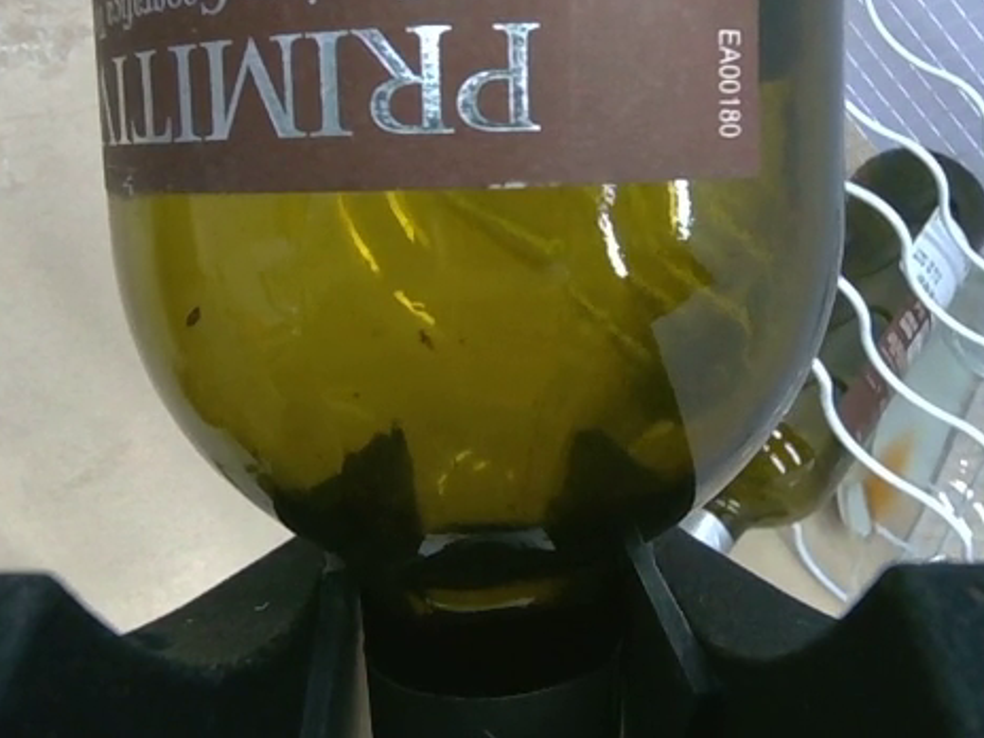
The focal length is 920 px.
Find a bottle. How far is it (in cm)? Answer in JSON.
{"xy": [473, 179], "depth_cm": 7.3}
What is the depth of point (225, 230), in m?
0.078
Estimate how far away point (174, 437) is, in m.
0.351
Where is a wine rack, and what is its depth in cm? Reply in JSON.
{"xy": [968, 88], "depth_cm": 42.1}
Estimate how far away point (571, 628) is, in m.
0.093
